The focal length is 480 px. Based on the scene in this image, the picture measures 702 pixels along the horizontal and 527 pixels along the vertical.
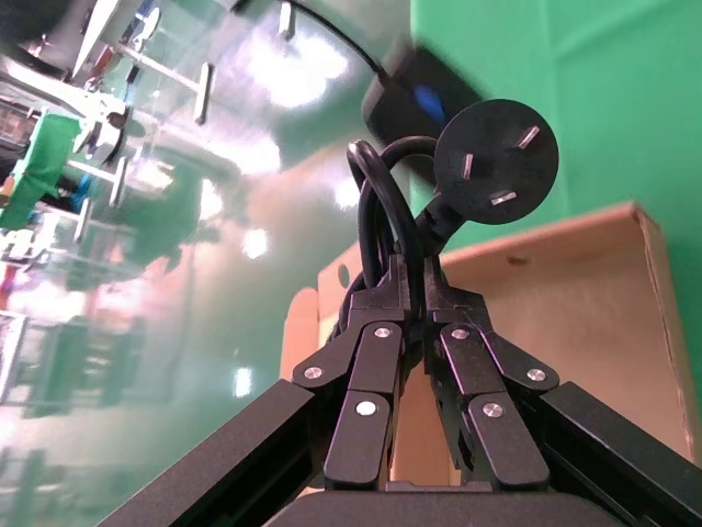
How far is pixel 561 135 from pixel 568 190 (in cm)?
5.1

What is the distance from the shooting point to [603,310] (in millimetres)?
313

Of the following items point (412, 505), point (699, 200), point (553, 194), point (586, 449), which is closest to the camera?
point (412, 505)

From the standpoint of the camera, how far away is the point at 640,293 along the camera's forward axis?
0.983ft

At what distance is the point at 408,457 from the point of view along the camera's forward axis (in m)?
0.35

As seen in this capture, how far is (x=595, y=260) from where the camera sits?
1.073 ft

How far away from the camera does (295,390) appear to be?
0.346 ft

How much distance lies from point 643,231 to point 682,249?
0.116 ft

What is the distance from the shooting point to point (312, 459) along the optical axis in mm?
105

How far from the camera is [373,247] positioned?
6.67 inches

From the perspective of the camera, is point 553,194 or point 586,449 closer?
point 586,449

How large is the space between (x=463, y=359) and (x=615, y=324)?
243 mm

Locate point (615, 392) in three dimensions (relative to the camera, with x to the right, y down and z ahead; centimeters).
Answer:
(17.1, 8.3, 29.3)

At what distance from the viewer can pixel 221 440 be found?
3.63 inches

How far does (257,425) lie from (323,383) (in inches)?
0.70

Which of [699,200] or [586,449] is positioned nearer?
[586,449]

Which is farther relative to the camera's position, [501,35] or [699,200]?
[501,35]

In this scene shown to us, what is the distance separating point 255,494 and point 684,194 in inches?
12.88

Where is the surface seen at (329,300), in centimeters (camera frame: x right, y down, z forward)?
(-2.3, 4.2, 54.5)

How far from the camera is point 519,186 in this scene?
0.464 ft

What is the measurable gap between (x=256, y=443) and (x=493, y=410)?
0.154 ft

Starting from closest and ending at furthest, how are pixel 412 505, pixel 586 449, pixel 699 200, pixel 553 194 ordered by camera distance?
pixel 412 505 < pixel 586 449 < pixel 699 200 < pixel 553 194

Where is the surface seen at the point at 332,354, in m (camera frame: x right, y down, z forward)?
(-0.004, 0.022, 0.119)
